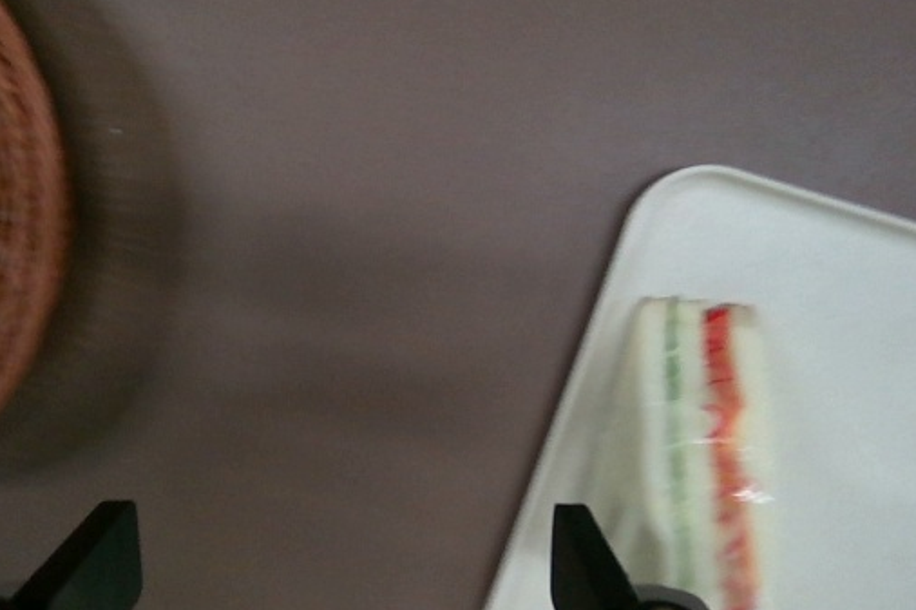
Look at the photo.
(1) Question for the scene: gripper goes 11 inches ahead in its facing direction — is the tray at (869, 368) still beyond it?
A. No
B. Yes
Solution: A.
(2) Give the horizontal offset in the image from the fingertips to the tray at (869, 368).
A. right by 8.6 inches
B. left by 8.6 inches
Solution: A.
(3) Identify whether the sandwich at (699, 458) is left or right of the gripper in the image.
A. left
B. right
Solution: B.
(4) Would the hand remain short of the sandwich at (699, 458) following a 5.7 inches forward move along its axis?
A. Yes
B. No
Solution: B.
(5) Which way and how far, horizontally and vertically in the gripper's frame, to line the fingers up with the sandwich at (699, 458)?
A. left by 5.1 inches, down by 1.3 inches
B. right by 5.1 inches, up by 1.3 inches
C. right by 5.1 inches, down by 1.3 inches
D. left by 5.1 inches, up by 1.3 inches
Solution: C.
